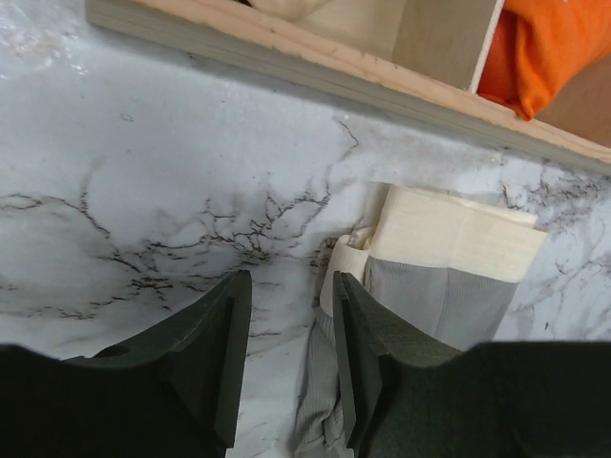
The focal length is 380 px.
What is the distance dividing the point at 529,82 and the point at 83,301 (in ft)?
0.578

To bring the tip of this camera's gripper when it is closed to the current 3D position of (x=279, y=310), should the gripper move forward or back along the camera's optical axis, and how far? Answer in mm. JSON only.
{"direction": "forward", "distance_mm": 26}

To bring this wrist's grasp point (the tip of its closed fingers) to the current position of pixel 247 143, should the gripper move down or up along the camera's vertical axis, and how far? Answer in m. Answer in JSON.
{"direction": "up", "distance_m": 0.053}

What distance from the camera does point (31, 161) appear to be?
0.368ft

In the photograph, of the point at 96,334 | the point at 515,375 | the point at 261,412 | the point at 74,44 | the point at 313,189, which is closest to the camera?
the point at 515,375

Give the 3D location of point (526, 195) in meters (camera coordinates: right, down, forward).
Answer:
(0.144, -0.025, 0.245)

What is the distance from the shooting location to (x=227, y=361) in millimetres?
109

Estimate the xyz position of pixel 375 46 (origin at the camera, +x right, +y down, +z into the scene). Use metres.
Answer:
(0.027, -0.077, 0.152)

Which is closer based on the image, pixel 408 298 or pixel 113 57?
pixel 113 57

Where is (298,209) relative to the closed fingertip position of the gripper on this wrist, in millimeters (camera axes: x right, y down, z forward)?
(2, -29, 14)

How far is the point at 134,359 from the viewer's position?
0.214 feet

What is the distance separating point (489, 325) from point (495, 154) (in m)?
0.109

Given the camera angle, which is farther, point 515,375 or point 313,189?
point 313,189

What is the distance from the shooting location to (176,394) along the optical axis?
67 millimetres

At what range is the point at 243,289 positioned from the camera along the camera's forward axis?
134mm

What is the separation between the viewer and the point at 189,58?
124 mm

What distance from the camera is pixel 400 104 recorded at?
0.138 meters

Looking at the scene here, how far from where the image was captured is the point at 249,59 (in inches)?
4.48

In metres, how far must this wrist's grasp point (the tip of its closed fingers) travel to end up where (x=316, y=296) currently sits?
0.038

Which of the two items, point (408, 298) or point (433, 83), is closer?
point (433, 83)

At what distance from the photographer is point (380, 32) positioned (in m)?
0.151

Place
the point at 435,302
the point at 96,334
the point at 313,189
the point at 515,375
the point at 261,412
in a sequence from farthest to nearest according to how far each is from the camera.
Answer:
the point at 435,302 → the point at 261,412 → the point at 313,189 → the point at 96,334 → the point at 515,375

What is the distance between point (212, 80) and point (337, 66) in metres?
0.053

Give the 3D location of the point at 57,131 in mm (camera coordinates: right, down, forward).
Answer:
(-77, -31, 113)

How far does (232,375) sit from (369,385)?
0.056 m

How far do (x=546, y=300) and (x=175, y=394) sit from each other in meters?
0.328
